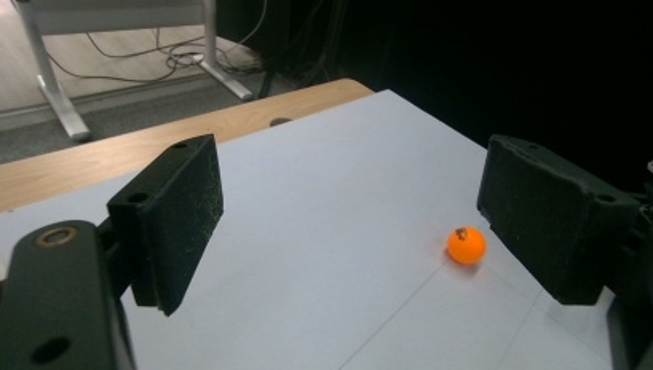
**Check if point x=165, y=181 is closer to camera than point x=115, y=62.**
yep

**How much distance separates the camera from point x=334, y=26? Measure in m.**
1.55 meters

**Under 0.65 meters from the camera, point x=383, y=228?**
yep

**Does point x=71, y=77 appear closer to the camera than point x=37, y=324 in this picture?**
nope

